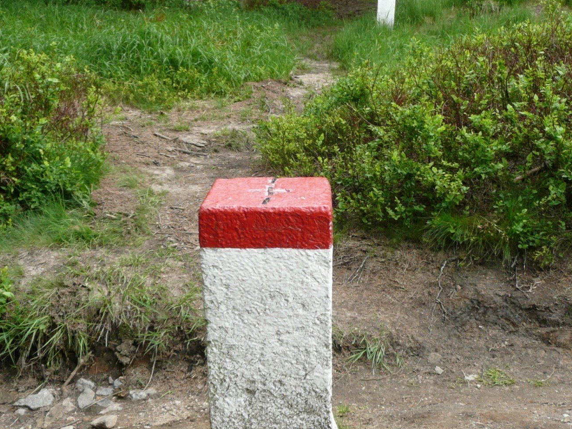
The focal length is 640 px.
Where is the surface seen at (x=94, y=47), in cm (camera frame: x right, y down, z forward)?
(-234, -204, 787)

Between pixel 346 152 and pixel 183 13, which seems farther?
pixel 183 13

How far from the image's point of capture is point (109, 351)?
386 cm

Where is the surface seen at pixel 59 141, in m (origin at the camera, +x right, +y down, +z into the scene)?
(-1.74, -0.57, 4.99)

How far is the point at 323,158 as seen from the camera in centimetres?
487

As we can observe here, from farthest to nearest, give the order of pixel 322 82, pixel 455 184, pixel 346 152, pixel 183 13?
1. pixel 183 13
2. pixel 322 82
3. pixel 346 152
4. pixel 455 184

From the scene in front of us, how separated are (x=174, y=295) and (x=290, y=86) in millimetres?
4604

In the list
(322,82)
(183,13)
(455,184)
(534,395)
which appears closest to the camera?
(534,395)

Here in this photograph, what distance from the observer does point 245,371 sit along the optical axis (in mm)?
2211

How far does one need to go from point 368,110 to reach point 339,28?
8.12 metres

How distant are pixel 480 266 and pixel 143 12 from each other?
8974 mm

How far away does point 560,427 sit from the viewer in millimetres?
2849

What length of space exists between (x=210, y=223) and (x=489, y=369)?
220 cm

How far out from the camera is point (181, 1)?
11924 mm

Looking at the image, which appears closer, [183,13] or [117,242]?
[117,242]

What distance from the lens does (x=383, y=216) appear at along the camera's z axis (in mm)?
4335

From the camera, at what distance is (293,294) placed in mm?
2088

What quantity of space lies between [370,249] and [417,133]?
0.83 metres

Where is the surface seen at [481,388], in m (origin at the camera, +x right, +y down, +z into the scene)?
(1.04, 0.92, 3.39)

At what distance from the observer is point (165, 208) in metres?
4.89

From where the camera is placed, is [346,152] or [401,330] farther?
[346,152]

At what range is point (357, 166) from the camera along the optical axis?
14.7 feet

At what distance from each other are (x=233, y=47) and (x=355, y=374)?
5926 millimetres
